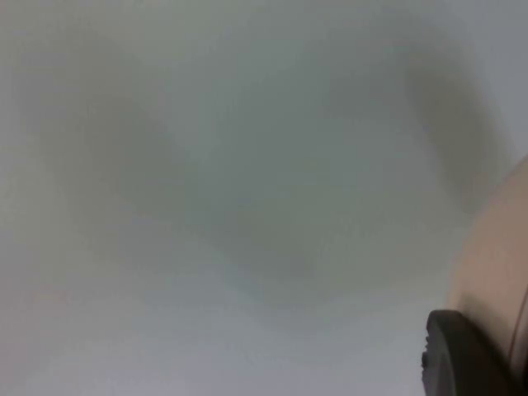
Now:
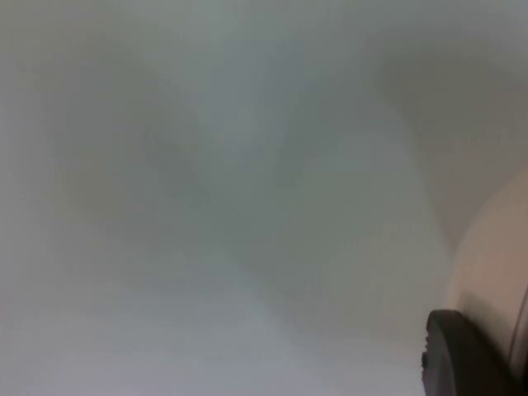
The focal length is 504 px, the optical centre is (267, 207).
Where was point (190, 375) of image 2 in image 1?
[214, 332]
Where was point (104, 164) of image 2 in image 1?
[147, 157]
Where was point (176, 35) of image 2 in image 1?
[206, 55]
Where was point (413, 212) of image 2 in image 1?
[398, 198]
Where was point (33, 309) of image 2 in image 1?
[87, 275]
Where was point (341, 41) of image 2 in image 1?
[339, 60]
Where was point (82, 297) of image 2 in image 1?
[127, 265]
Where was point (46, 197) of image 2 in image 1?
[101, 183]
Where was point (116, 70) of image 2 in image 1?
[159, 82]
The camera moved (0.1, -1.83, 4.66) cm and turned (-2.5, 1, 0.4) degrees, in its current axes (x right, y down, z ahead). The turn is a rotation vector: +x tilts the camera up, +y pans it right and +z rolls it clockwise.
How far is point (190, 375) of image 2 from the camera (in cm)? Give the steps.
Same point in image 1: (214, 332)
Lens distortion: small
Without the rotation = (214, 332) rotated by (2.5, -1, -0.4) degrees = (206, 310)
Parallax in y = 310 - 375 = -65 px
Pixels from centre = 310 - 207 = 103 px
Depth = (focal length * move down - pixels from centre * move ahead) / parallax = (504 * (-1.83) - 103 * 4.66) / (-65) = (-922.32 - 479.98) / (-65) = -1402.3 / (-65) = 21.6 cm
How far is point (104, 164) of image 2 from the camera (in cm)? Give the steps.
Same point in image 1: (147, 157)
Lens distortion: small
Without the rotation = (147, 157) rotated by (2.5, -1, -0.4) degrees = (137, 135)
Parallax in x = 137 - 104 = 33 px
Pixels from centre = 137 - 267 = -130 px
Depth = (focal length * move right - pixels from centre * move ahead) / parallax = (504 * 0.1 - (-130) * 4.66) / 33 = (50.4 - (-605.8)) / 33 = 656.2 / 33 = 19.9 cm
